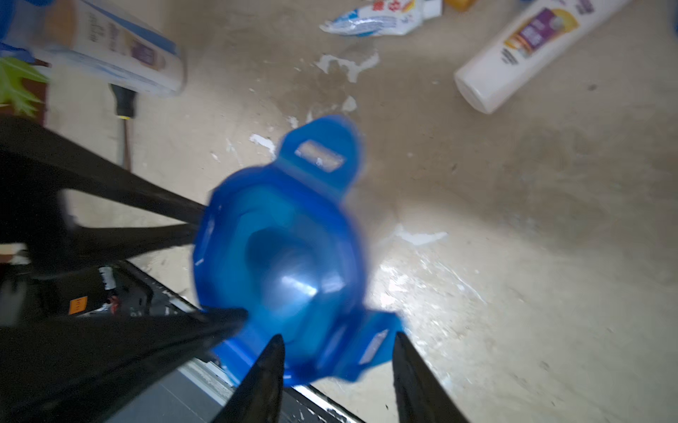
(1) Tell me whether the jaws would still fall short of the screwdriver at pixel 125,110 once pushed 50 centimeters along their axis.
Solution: Nope
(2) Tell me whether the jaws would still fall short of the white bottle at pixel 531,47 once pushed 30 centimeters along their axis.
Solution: Nope
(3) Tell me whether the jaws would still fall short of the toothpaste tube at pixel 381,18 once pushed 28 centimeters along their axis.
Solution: Nope
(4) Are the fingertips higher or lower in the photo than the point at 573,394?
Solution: Higher
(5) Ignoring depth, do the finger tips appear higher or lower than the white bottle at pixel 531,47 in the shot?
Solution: Lower
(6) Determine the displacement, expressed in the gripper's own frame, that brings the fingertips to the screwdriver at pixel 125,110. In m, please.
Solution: Left: 0.299 meters / up: 0.057 meters / forward: 0.291 meters
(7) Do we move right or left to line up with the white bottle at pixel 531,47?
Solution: Right
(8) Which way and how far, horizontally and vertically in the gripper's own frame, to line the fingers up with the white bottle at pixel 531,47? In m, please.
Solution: Right: 0.129 meters / up: 0.108 meters
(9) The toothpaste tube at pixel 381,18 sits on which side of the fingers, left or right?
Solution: Right
